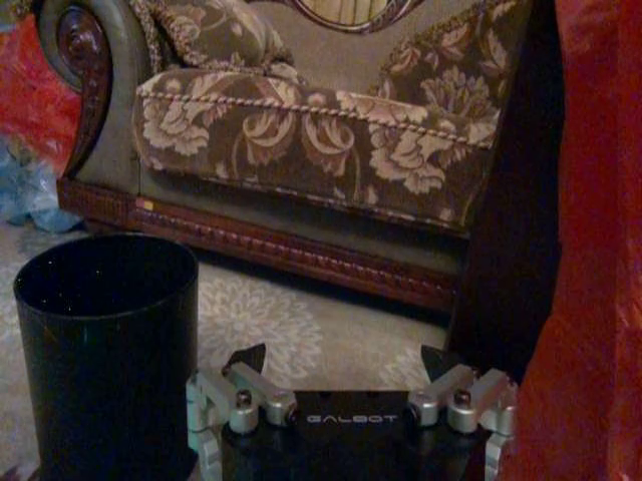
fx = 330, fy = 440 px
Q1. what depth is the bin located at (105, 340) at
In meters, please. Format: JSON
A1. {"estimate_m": 0.381}

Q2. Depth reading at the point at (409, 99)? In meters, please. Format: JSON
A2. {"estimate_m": 1.319}

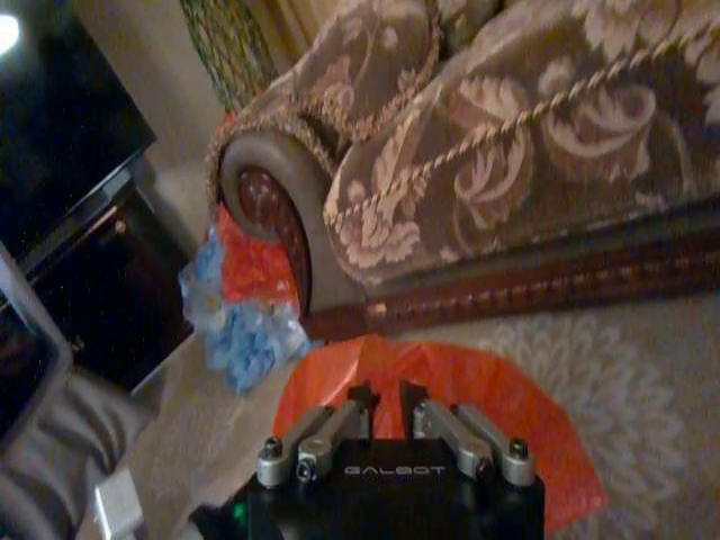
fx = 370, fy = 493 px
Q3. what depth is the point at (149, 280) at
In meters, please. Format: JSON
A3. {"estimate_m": 1.956}

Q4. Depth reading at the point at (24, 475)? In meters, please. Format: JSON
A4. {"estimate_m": 1.272}

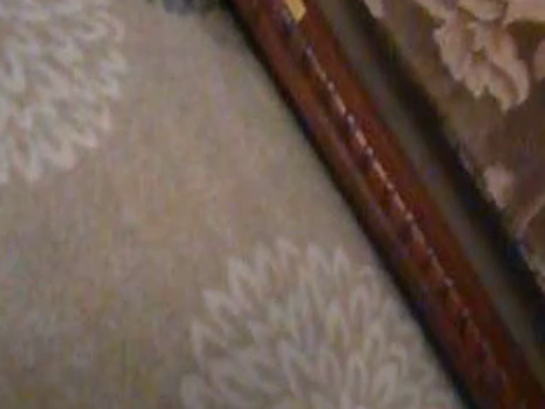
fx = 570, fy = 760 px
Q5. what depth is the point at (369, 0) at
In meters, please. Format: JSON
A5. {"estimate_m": 0.588}

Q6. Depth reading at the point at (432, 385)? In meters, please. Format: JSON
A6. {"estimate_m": 0.823}

